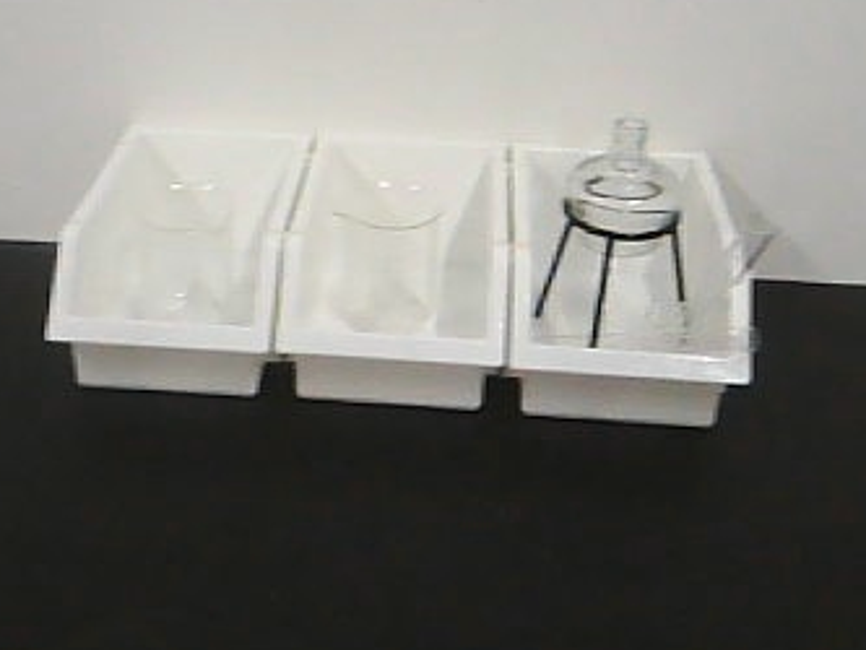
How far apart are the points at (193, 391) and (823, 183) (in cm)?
52.8
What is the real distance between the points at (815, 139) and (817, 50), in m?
0.073
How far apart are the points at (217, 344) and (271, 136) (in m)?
0.233
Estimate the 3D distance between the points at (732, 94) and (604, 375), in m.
0.281
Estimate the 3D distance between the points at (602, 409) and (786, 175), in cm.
28.4
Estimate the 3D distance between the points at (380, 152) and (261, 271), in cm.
13.9
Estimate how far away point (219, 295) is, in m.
1.021
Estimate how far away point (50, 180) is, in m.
1.097
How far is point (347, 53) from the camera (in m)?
1.025
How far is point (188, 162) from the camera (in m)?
1.065
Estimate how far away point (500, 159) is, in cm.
102.6
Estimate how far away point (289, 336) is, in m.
0.872
